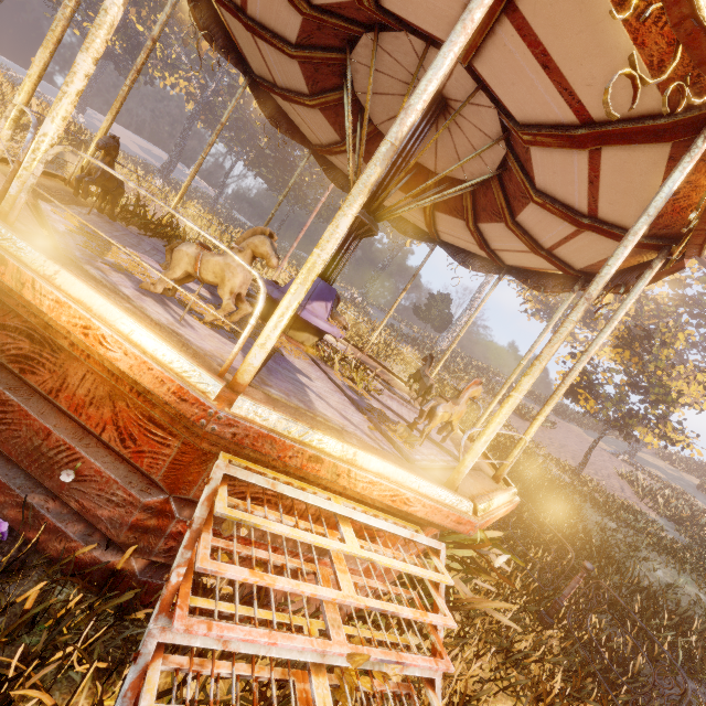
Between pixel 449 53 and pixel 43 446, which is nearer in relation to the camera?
pixel 449 53

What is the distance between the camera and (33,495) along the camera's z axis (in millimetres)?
2479

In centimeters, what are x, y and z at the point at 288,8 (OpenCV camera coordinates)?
(-79, -420, 430)

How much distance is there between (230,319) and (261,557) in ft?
5.65

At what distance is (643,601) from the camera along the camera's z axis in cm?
724

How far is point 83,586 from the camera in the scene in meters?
2.31

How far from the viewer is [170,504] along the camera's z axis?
2391 mm

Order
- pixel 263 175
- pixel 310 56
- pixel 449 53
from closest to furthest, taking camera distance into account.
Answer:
1. pixel 449 53
2. pixel 310 56
3. pixel 263 175

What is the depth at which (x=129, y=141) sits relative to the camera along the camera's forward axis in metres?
78.0

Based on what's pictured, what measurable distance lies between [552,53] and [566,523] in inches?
384

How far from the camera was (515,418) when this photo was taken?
926 inches

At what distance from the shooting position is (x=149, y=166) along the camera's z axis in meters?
56.7

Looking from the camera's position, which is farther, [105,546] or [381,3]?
[381,3]

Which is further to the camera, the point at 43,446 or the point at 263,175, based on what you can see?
the point at 263,175

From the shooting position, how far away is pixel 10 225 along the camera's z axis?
2.25 metres

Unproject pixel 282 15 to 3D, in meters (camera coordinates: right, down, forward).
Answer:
(-0.89, -4.28, 4.48)

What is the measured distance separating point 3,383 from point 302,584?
2.50 meters

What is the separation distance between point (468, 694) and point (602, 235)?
534cm

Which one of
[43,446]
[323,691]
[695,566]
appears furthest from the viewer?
[695,566]

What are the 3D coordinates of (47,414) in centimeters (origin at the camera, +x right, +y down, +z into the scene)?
(-212, 43, 246)

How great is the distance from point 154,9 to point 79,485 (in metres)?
54.1

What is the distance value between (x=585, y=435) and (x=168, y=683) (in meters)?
37.8

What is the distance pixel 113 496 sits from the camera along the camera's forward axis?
7.78 ft
